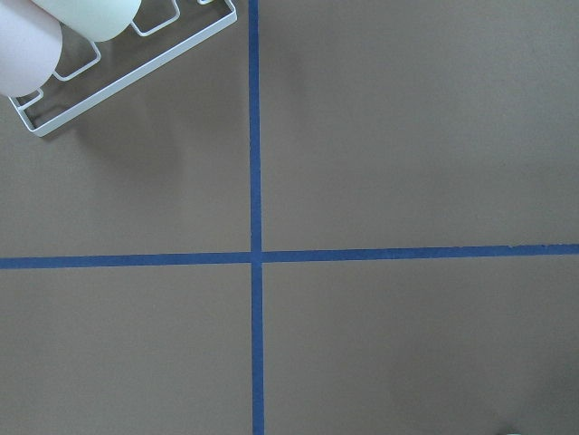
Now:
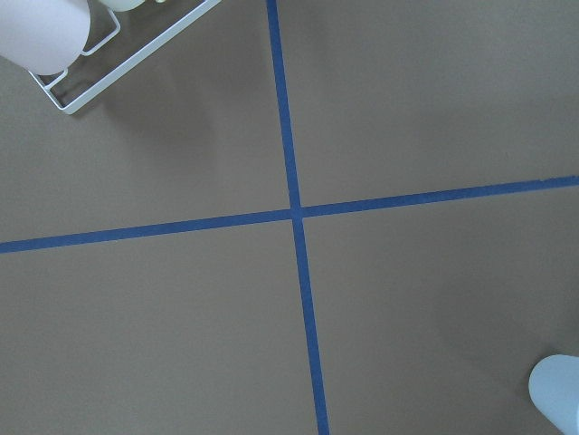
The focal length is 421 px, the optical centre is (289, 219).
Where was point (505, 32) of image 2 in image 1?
[482, 95]
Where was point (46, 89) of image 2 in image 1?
[19, 109]
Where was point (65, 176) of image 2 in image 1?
[26, 197]
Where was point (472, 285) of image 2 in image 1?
[431, 350]
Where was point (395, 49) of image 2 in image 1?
[372, 102]
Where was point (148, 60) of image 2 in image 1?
[125, 90]
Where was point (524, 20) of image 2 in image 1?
[502, 85]
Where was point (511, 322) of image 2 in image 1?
[470, 393]
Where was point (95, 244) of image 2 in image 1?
[46, 269]
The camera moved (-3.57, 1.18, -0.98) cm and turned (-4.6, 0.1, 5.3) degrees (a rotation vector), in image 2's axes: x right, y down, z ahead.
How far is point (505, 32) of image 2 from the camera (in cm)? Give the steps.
In image 1: (482, 95)
Lens distortion: small
Corrected for the turn = (482, 95) rotated by (4.6, -0.1, -5.3) degrees = (473, 39)
Shift in x = 473 - 505 = -32 px
Pixels from centre = 473 - 289 = 184 px
Depth = (focal length * move right - pixels from centre * move ahead) / shift = (421 * (-3.57) - 184 * (-0.98)) / (-32) = (-1502.97 - (-180.32)) / (-32) = -1322.65 / (-32) = 41.3 cm
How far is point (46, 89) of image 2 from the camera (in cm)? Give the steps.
In image 1: (19, 109)
Lens distortion: small
Corrected for the turn = (19, 109) rotated by (4.6, -0.1, -5.3) degrees = (1, 98)
Shift in x = 1 - 46 = -45 px
Pixels from centre = 1 - 289 = -288 px
Depth = (focal length * move right - pixels from centre * move ahead) / shift = (421 * (-3.57) - (-288) * (-0.98)) / (-45) = (-1502.97 - 282.24) / (-45) = -1785.21 / (-45) = 39.7 cm
